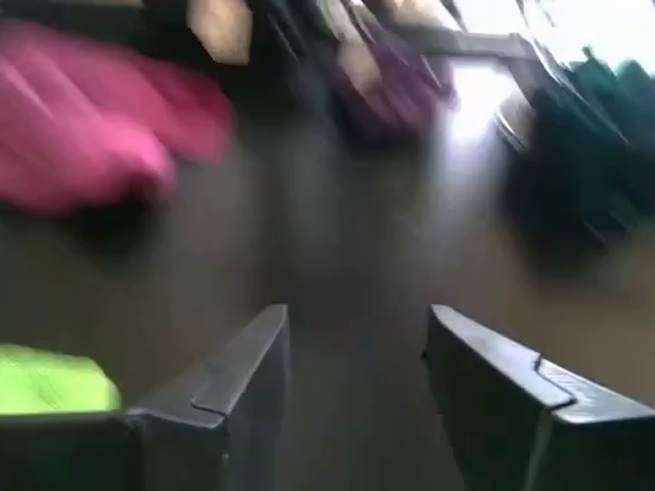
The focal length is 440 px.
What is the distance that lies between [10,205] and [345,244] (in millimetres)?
244

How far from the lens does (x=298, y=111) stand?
0.435m

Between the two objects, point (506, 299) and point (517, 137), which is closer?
point (506, 299)

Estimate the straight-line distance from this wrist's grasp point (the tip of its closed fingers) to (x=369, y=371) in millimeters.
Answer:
181

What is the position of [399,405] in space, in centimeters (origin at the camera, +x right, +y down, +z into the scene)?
(4.3, 9.7, 26.9)

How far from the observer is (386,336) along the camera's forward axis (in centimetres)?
29.9

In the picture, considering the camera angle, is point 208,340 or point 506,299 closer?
point 208,340

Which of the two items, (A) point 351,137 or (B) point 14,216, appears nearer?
(B) point 14,216

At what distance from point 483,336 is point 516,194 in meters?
0.377

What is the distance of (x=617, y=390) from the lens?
1.001ft

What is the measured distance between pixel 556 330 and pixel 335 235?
179 mm

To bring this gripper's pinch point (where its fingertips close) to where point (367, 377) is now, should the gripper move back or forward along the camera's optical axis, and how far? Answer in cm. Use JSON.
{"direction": "forward", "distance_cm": 16.8}

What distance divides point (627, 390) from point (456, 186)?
0.209 meters

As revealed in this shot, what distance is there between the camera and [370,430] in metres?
0.256

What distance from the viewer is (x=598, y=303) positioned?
354 mm

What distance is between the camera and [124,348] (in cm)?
25.9

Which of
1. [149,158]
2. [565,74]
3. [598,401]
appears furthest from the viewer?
[565,74]

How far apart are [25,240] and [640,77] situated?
498 millimetres

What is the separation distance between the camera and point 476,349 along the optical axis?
79mm

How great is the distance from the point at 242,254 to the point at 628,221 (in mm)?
347

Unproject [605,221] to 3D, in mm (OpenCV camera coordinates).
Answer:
(255, -22, 409)

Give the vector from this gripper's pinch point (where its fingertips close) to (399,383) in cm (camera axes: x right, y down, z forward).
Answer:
(3.6, 6.8, 16.9)

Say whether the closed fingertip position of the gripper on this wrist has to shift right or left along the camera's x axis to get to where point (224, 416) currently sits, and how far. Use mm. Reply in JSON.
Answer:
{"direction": "left", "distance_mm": 22}

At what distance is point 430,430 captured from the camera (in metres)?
0.263

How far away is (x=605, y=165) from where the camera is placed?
1.265 ft

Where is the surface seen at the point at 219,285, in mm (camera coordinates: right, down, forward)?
(-73, 27, 299)

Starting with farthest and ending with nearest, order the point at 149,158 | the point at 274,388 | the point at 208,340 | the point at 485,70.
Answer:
the point at 485,70
the point at 149,158
the point at 208,340
the point at 274,388
